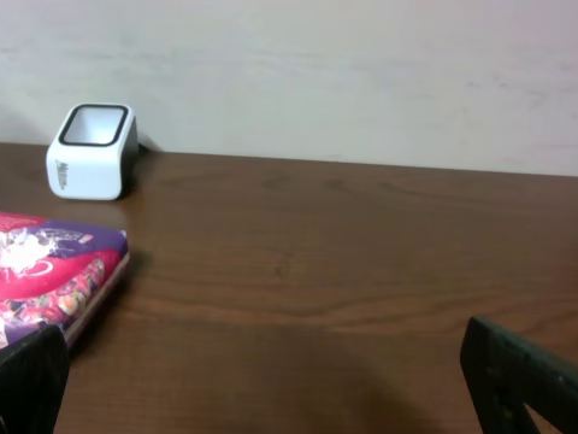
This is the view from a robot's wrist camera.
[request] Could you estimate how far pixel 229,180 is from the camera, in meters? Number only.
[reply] 0.540
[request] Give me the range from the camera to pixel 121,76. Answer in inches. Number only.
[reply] 21.1
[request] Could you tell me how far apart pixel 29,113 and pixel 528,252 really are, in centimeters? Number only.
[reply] 69.0
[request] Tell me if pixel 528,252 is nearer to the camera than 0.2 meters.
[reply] no
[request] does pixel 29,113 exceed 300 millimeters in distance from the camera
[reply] yes
